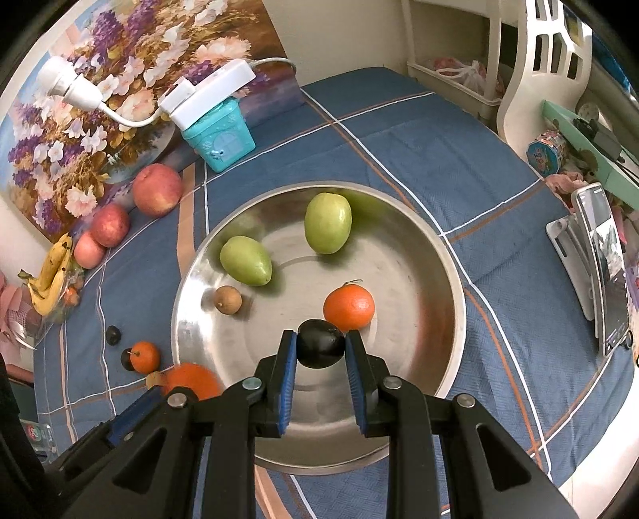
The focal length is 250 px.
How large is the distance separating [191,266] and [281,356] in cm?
15.2

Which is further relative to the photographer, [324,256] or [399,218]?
[324,256]

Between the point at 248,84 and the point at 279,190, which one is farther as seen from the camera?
the point at 248,84

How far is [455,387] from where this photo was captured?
0.141 m

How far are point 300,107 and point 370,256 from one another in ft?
0.919

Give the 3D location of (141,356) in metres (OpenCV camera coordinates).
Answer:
(-0.175, 0.081, 0.187)

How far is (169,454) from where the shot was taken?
0.042 metres

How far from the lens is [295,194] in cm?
20.7

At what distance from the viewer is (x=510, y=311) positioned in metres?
0.150

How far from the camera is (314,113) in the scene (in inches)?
11.79

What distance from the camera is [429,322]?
15.8 cm

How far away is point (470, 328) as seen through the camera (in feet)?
0.504

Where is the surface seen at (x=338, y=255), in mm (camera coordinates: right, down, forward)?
(16, -16, 205)

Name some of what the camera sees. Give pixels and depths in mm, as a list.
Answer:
- smooth dark plum (321,349): 113 mm

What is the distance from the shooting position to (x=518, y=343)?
0.139 metres

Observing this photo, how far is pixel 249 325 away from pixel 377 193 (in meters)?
0.152

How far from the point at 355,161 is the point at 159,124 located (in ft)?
0.971

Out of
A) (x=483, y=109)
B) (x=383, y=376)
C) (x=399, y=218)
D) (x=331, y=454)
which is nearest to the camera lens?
(x=383, y=376)
